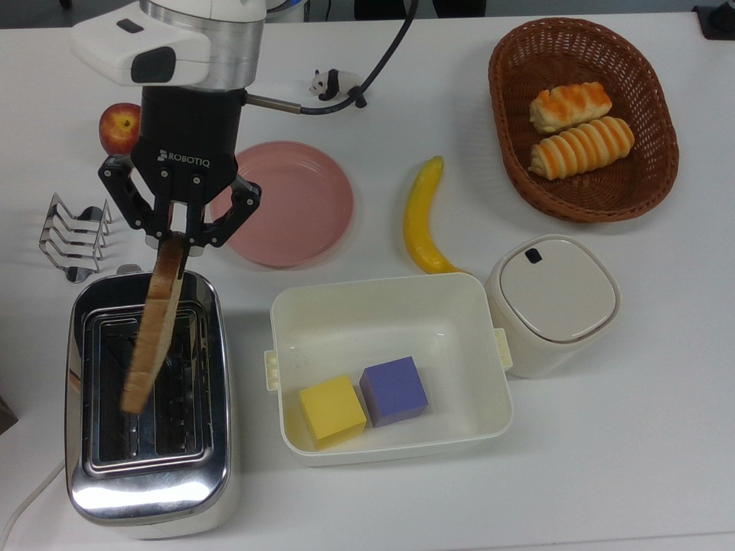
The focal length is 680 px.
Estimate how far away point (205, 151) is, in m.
0.503
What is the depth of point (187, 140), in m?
0.495
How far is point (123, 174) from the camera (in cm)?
54.5
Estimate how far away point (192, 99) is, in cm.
48.0
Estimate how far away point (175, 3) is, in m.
0.441
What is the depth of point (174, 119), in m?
0.488
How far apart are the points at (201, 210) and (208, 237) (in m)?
0.027
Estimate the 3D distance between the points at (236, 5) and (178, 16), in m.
0.039
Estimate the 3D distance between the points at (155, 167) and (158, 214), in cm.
3.9
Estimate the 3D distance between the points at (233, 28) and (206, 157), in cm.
9.7
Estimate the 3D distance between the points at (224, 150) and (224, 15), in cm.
10.3
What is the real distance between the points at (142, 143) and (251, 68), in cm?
10.7
